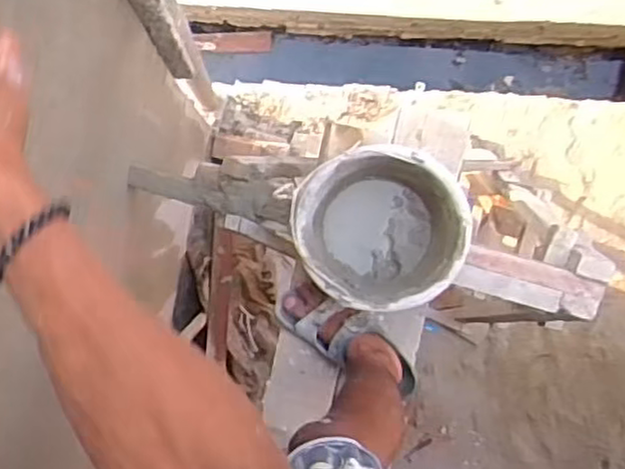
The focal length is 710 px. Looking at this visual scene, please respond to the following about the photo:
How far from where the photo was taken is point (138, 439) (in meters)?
0.365

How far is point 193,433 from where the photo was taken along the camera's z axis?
359mm

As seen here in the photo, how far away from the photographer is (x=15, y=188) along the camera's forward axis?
0.384 metres

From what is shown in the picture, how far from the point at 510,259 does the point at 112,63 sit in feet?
2.623

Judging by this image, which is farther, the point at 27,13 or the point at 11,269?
the point at 27,13

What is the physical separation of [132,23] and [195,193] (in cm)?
35.5

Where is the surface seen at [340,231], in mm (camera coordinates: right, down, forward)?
(46, -4, 1364)

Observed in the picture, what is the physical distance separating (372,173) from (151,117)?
0.590m

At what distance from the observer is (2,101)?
0.404 metres

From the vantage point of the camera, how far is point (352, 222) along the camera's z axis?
1.340 m

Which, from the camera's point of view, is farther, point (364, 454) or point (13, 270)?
point (364, 454)

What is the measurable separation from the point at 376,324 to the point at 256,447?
2.922ft

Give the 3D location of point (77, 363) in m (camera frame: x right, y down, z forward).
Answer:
(-0.128, 0.071, 0.372)

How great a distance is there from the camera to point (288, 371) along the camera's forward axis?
1.277 meters

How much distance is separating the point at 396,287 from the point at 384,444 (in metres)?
0.368

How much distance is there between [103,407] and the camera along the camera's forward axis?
1.209ft

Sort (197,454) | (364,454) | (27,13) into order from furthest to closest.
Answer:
(364,454) > (27,13) > (197,454)

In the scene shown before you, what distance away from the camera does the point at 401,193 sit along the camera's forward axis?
1.251 metres

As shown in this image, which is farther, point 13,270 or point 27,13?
point 27,13

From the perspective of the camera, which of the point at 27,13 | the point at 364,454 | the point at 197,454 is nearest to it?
the point at 197,454

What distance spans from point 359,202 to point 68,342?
3.247ft

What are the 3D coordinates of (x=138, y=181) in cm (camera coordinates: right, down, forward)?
(-34.1, -10.4, 136.9)

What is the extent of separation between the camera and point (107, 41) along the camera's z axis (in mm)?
976
